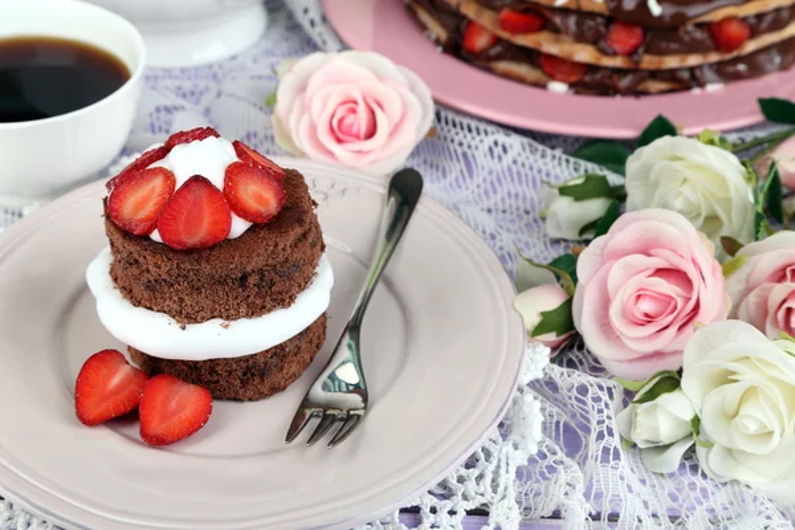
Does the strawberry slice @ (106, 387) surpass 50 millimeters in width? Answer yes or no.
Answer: No.
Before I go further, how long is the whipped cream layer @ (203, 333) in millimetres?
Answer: 87
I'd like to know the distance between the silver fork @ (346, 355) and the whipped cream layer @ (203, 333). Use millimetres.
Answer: 63
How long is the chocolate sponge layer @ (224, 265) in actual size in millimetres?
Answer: 84
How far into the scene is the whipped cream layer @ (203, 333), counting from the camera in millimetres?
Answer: 610
